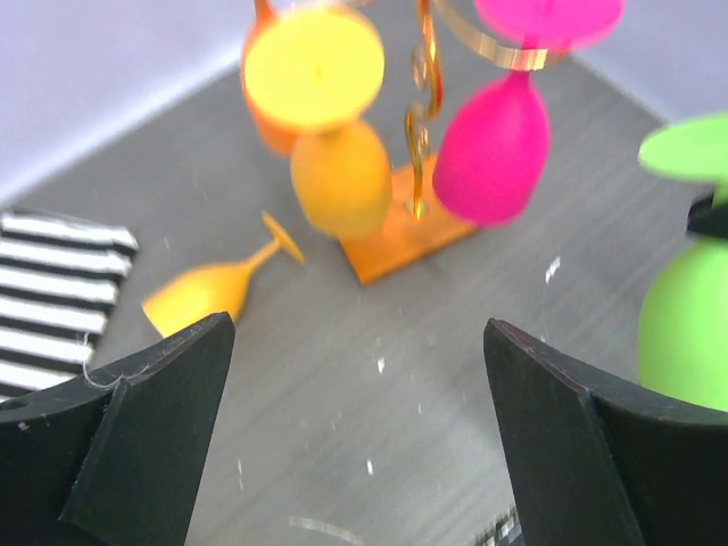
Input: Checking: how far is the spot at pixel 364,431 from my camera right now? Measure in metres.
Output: It's about 0.476 metres away.
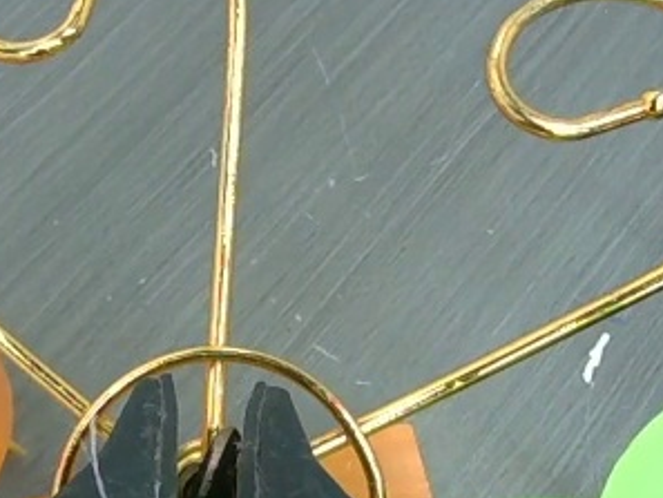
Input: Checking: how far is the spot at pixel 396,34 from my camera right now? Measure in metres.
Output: It's about 0.572 metres away.
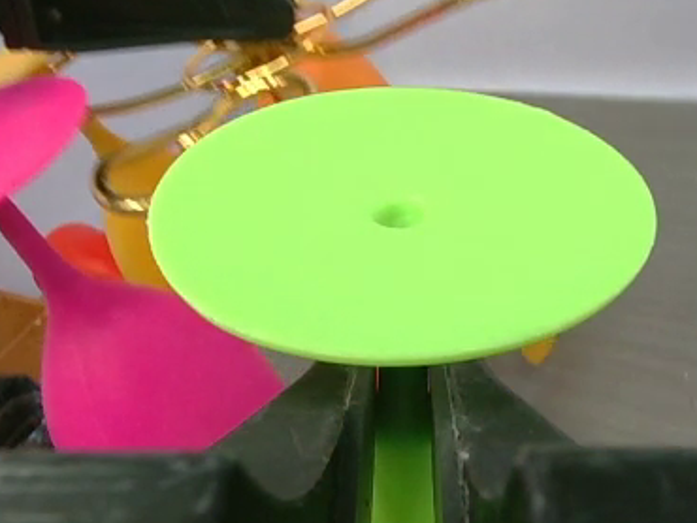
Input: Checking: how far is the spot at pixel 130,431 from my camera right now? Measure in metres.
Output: It's about 0.243 metres away.
